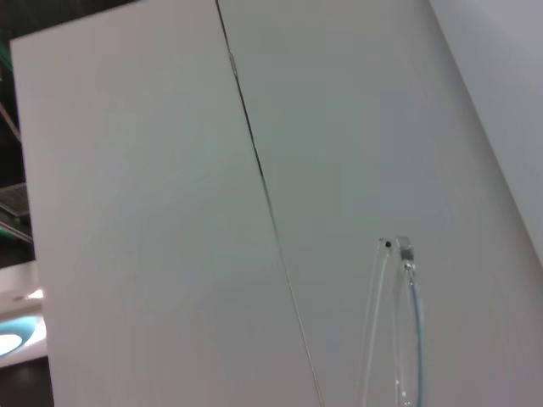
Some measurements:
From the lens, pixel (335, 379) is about 753 millimeters away.
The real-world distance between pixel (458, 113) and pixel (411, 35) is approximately 162 millimeters.
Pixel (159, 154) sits 858 millimeters from the camera.
